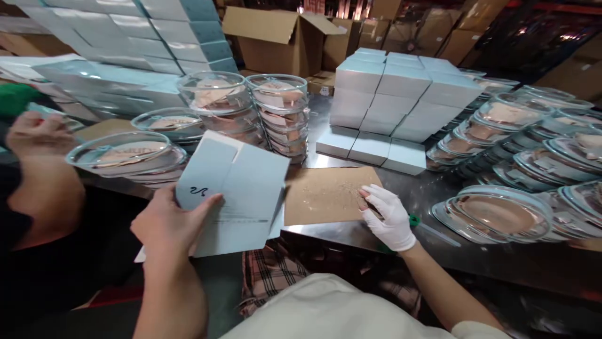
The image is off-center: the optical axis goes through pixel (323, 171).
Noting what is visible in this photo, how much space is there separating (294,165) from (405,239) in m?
0.443

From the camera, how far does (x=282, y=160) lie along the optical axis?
0.403 m

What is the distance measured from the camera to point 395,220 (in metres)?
0.258

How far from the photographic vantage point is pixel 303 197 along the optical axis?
46.5cm

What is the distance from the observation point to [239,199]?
0.323m

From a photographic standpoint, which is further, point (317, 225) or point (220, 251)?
point (317, 225)

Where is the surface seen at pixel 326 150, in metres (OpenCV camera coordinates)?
(0.011, -0.109, 0.591)

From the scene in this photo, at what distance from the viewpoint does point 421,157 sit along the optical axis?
1.848 ft

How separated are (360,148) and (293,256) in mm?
577

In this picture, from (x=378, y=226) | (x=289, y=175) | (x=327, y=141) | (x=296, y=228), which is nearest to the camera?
(x=378, y=226)

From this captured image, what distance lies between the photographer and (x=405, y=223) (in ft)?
0.865

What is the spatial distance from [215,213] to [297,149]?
330 millimetres

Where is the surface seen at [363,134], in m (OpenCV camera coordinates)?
(0.172, -0.207, 0.636)

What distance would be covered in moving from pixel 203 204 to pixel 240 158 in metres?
0.135

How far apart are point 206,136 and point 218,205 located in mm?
175

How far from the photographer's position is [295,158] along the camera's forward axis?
0.570m

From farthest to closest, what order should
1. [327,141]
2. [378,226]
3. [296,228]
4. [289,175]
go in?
[327,141], [289,175], [296,228], [378,226]

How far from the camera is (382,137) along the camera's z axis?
628 mm

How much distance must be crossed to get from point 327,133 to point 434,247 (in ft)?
1.971

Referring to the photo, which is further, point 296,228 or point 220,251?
point 296,228

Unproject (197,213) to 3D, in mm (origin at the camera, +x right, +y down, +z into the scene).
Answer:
(-205, 92, 244)

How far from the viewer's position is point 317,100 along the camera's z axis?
1047 mm
